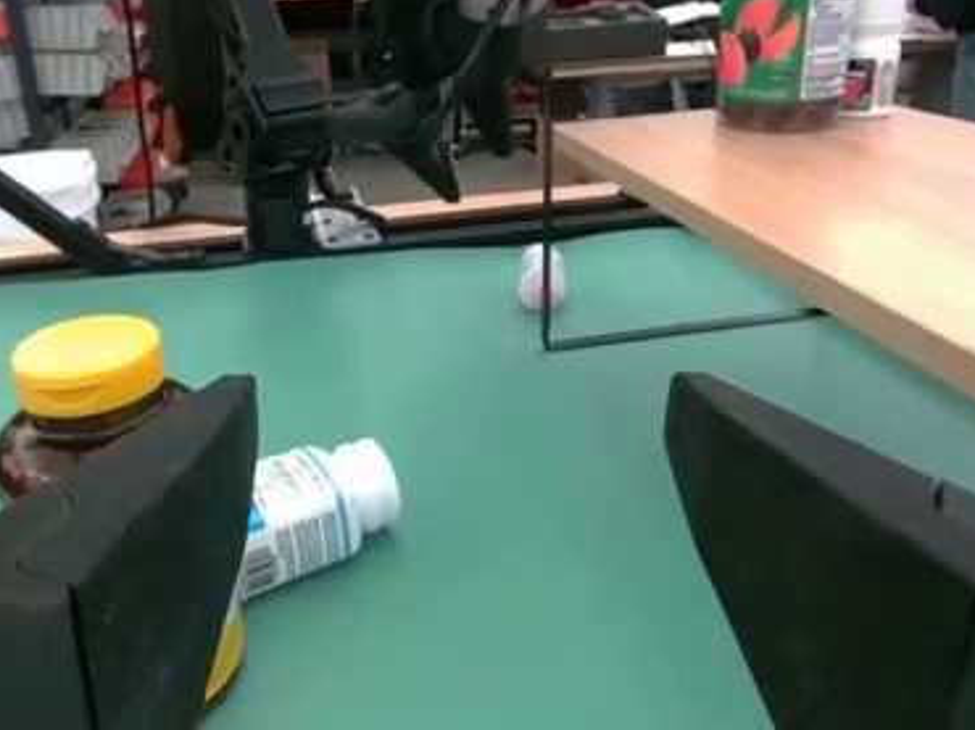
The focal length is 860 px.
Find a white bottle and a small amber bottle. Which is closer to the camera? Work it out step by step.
White bottle: pixel (325, 494), depth ≈ 35.4 cm
Small amber bottle: pixel (96, 388), depth ≈ 25.5 cm
Depths: 25.5 < 35.4
Closer to the camera: small amber bottle
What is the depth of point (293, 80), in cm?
66.8
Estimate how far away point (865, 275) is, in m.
0.259
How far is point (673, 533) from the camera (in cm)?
37.6
